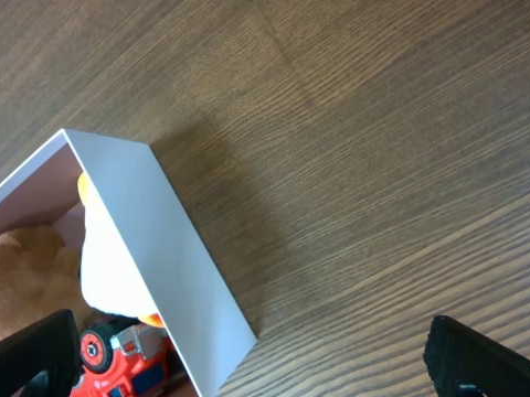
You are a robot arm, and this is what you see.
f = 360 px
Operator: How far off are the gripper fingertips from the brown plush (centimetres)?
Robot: 26.6
